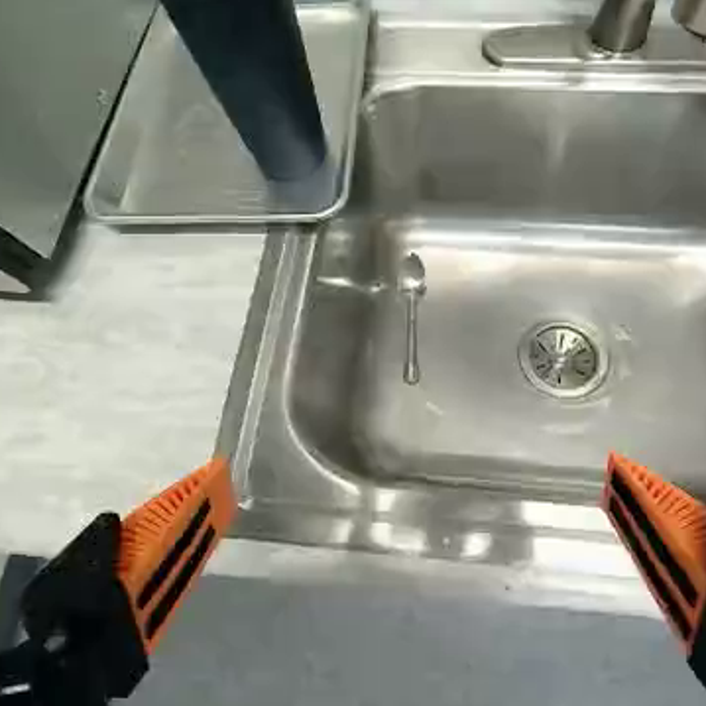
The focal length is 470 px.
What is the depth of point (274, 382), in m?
0.385
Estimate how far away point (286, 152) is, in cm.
40.6
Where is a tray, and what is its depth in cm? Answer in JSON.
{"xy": [174, 164], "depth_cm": 44.7}
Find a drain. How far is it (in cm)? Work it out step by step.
Pixel: (563, 360)
Edge pixels: (520, 360), (606, 360)
Size in pixels = 606 − 520 = 86 px
Actual size ≈ 10.4 cm
Depth = focal length × actual size / size in pixels = 470 × 10.4 / 86 = 56.8 cm
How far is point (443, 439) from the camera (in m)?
0.547
